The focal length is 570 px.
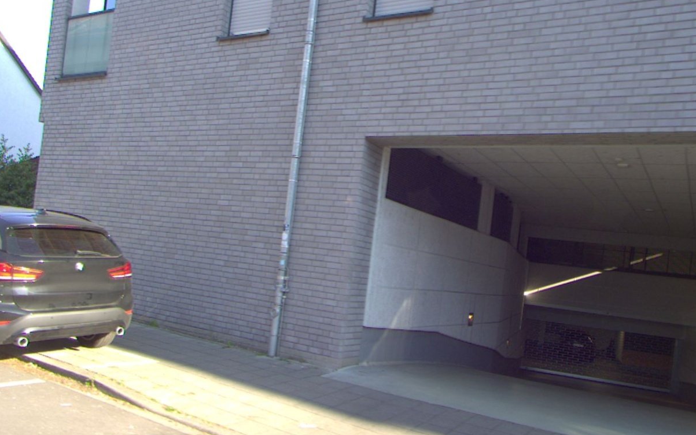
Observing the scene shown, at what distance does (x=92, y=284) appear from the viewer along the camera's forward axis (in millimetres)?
6449

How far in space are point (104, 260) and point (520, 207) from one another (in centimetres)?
1104

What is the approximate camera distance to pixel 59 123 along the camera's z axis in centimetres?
1140

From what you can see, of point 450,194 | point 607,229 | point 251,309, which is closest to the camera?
point 251,309

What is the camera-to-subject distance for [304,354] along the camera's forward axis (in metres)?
7.65

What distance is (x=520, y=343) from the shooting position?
65.6 feet

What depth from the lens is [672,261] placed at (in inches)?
747

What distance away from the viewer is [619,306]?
19112 millimetres

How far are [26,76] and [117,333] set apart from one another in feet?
87.1

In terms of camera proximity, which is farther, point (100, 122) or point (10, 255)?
point (100, 122)

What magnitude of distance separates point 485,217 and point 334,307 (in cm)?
527

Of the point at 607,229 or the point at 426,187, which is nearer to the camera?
the point at 426,187

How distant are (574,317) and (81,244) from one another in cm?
1889

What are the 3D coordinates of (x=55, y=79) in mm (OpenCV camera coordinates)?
(-5563, -2505, 11498)

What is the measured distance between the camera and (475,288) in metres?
11.5

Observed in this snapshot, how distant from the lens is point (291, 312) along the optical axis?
25.9ft

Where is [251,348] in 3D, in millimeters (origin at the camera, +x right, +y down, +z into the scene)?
(-1385, 1811, 8172)

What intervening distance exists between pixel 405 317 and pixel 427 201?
6.41 feet

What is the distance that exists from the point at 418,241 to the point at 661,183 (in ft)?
14.7

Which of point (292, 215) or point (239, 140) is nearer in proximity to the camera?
point (292, 215)

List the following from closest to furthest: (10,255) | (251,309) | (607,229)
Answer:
(10,255)
(251,309)
(607,229)

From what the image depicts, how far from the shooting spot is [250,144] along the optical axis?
8.70 m

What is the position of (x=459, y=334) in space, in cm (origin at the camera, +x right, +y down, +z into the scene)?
(217, 219, 1088)
